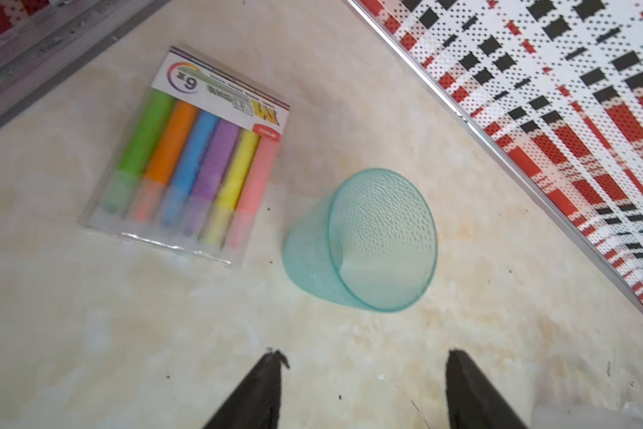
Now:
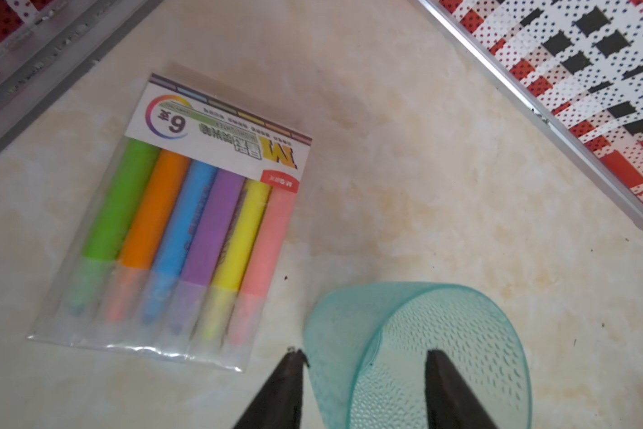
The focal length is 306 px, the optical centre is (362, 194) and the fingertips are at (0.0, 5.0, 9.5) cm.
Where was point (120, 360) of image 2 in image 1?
[140, 257]
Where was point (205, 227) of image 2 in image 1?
[210, 160]
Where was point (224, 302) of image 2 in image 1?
[223, 217]
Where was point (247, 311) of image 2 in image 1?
[241, 225]
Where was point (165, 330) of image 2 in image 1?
[179, 232]
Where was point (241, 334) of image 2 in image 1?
[236, 241]
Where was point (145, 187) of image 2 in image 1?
[164, 126]
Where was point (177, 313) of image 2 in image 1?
[189, 219]
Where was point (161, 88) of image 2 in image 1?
[179, 57]
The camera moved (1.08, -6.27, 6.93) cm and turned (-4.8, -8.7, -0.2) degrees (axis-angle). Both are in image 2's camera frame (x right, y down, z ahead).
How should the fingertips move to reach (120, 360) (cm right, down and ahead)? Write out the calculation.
In image 1: (140, 257)
Lens distortion: small
With the camera's turn undone = (140, 257) rotated by (4.8, 8.7, 0.2) degrees = (206, 226)
Parallax in y = 226 - 360 = -134 px
Pixels from centre = 226 - 194 = 32 px
Depth = (focal length · move down - pixels from centre · move ahead) / parallax = (306 · (-6.27) - 32 · 6.93) / (-134) = (-1918.62 - 221.76) / (-134) = -2140.38 / (-134) = 16.0 cm
Right of the camera ≈ -12.7 cm
Down from the camera ≈ 8.1 cm
Offset = (right, down, depth) - fingertips = (-12.7, 8.1, 16.0) - (0.0, 5.0, 9.5) = (-12.7, 3.1, 6.5) cm
Between the fingers? no
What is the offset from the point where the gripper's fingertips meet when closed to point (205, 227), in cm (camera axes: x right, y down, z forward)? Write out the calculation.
In image 1: (210, 160)
Lens distortion: small
With the camera's turn undone = (210, 160) rotated by (4.8, 8.7, 0.2) degrees = (263, 136)
Parallax in y = 136 - 227 = -91 px
Pixels from centre = 136 - 194 = -58 px
Depth = (focal length · move down - pixels from centre · move ahead) / parallax = (306 · (-6.27) - (-58) · 6.93) / (-91) = (-1918.62 - (-401.94)) / (-91) = -1516.68 / (-91) = 16.7 cm
Right of the camera = (x - centre x) · depth / focal length = (205 - 362) · 16.7 / 306 = -8.6 cm
Down from the camera = (y - centre y) · depth / focal length = (227 - 194) · 16.7 / 306 = 1.8 cm
Offset = (right, down, depth) - fingertips = (-8.6, 1.8, 16.7) - (0.0, 5.0, 9.5) = (-8.6, -3.2, 7.2) cm
Between the fingers? no
